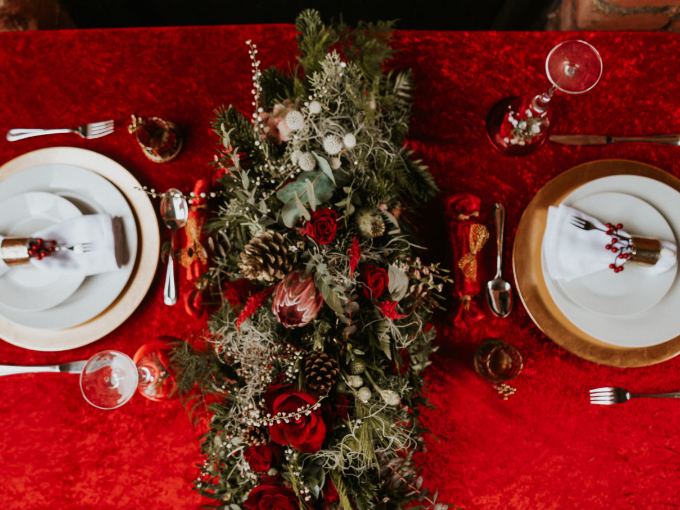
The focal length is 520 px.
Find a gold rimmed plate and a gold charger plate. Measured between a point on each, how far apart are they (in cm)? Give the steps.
Gold rimmed plate: at (671, 307), depth ≈ 79.4 cm
Gold charger plate: at (548, 305), depth ≈ 80.5 cm
Offset across the image ≈ 18.6 cm
Depth offset = 80.5 - 79.4 = 1.1 cm
Distance = √(offset across the image² + depth offset²) = √(18.6² + 1.1²) = 18.6 cm
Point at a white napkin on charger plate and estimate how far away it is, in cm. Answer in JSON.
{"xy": [64, 237], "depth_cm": 79.1}
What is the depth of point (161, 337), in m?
0.81
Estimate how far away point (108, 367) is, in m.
0.78
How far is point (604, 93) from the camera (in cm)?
86.8
